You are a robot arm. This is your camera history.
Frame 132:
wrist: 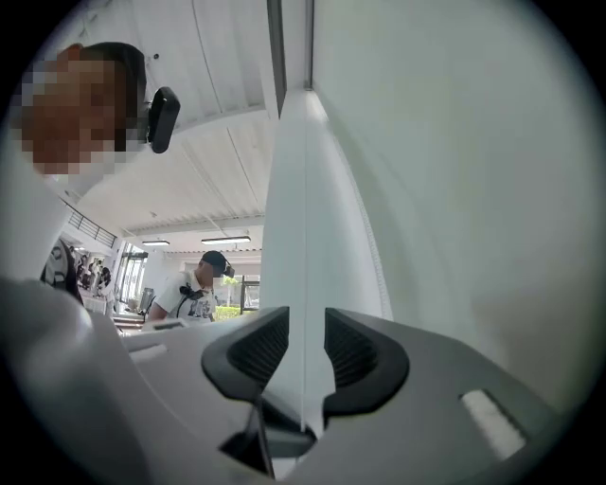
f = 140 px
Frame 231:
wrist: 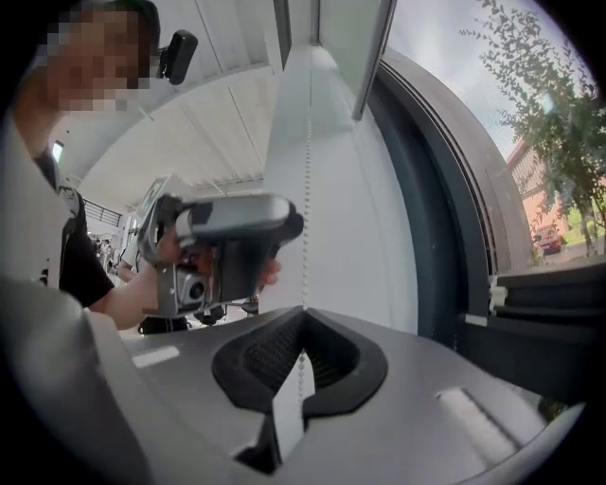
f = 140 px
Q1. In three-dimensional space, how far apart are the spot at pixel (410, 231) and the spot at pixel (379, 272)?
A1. 0.087m

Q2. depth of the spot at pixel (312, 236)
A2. 0.196m

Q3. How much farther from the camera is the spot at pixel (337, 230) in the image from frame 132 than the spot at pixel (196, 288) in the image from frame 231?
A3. 0.139m

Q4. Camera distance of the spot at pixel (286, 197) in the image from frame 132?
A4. 0.279m

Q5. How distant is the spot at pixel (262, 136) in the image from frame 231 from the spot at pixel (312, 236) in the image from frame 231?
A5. 2.095m

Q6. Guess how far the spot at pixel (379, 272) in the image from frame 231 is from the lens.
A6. 0.184m

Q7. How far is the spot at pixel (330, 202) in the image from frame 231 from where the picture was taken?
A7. 0.207m

